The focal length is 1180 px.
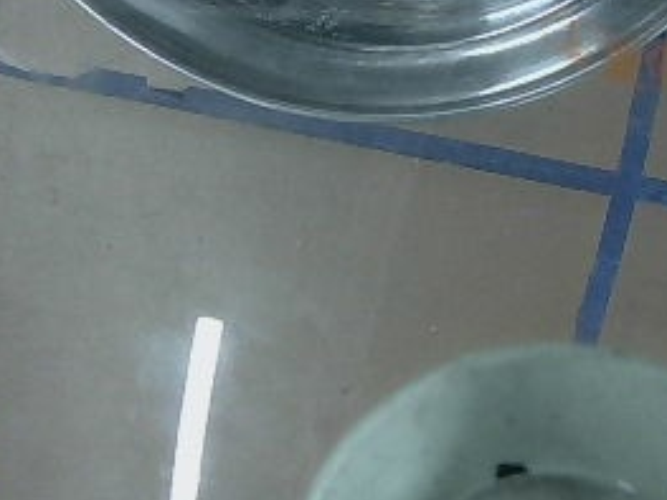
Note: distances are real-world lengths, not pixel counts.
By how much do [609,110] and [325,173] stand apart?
4.45 inches

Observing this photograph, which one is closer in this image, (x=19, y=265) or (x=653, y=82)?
(x=653, y=82)

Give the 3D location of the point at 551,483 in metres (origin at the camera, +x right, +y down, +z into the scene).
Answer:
(0.027, 0.029, 0.144)

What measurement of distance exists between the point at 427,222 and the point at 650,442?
12.55 inches

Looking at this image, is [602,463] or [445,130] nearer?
[602,463]

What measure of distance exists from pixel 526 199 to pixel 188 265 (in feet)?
0.45

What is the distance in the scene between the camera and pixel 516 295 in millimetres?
470

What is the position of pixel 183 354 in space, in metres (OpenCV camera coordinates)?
(-0.060, 0.042, 0.486)

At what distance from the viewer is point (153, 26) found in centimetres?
32.4

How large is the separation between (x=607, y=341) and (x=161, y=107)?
0.655 feet

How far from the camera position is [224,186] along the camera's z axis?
469 millimetres

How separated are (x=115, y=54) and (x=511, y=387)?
0.34 m

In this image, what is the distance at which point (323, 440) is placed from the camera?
493 mm

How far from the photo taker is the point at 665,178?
0.45 metres

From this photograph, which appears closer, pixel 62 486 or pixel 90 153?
pixel 90 153

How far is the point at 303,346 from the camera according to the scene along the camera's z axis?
1.583ft

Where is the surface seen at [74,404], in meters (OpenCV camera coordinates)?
(-0.105, 0.063, 0.495)

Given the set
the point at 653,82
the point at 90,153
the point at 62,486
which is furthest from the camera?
the point at 62,486

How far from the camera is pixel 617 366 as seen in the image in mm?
150

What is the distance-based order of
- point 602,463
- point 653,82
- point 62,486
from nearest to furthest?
point 602,463, point 653,82, point 62,486

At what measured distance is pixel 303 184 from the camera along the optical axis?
0.47 m

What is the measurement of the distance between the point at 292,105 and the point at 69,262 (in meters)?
0.18

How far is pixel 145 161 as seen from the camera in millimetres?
469
